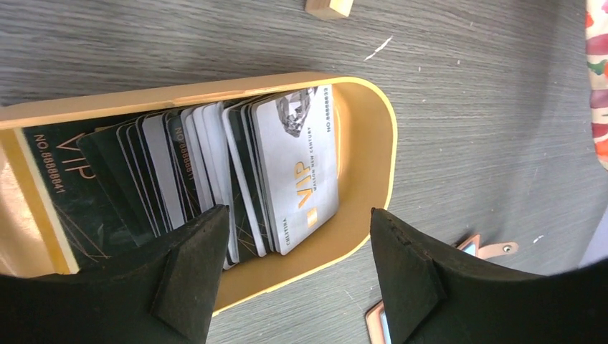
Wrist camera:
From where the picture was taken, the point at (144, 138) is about 4.9 in away.
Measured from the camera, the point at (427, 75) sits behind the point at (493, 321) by 6.6 in.
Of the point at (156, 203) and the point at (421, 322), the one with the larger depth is the point at (156, 203).
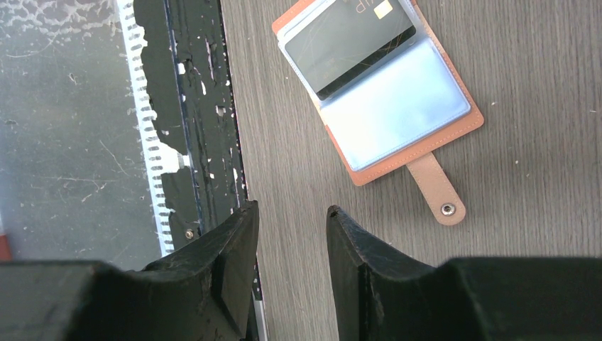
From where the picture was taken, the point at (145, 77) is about 12.9 in away.
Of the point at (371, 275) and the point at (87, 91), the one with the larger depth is the point at (87, 91).
